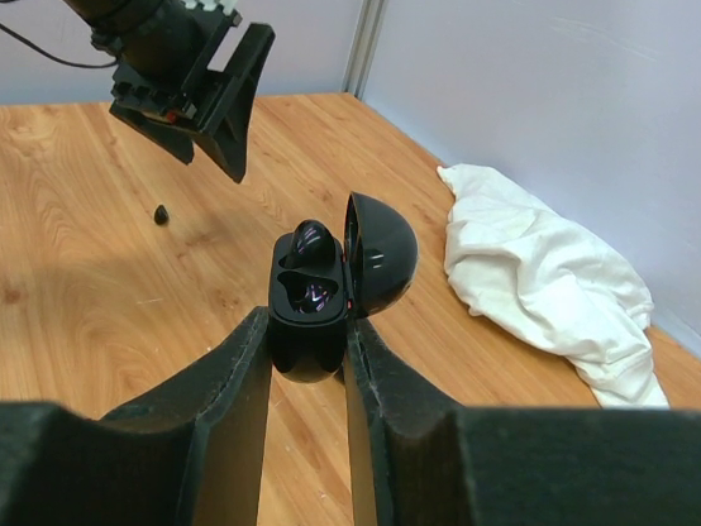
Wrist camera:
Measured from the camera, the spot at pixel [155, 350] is thirty-eight centimetres away.
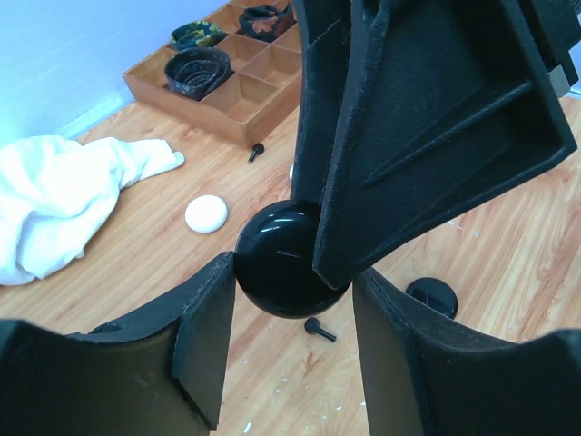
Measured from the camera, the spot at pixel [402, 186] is ten centimetres away.
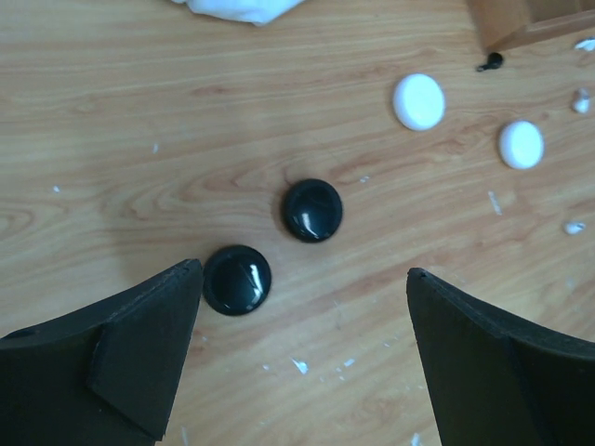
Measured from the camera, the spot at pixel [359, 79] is thirty-one centimetres away.
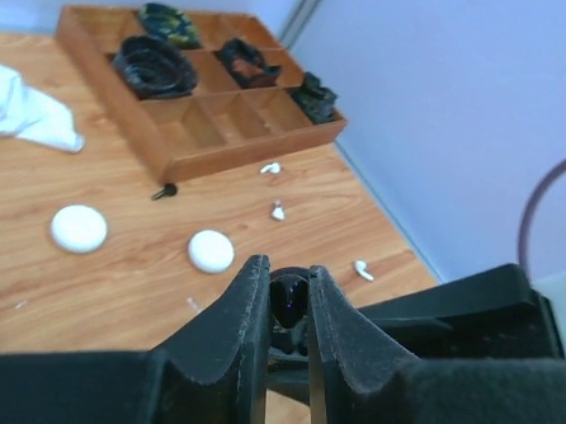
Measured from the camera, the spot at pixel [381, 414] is four centimetres away.
